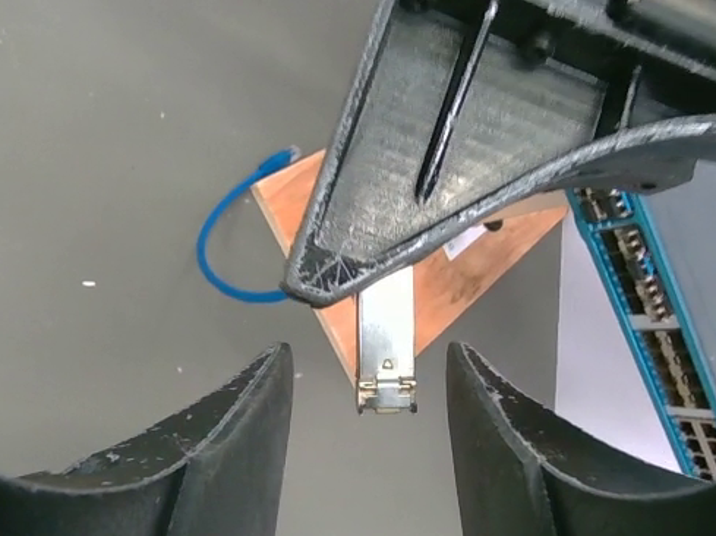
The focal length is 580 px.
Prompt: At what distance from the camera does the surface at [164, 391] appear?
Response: 42.8 centimeters

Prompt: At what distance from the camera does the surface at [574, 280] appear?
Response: 76.3 centimeters

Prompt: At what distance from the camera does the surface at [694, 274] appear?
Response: 31.6 centimeters

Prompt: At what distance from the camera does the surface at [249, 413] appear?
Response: 10.0 centimeters

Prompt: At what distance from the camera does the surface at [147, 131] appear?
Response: 44.4 centimeters

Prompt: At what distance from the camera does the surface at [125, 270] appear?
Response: 42.2 centimeters

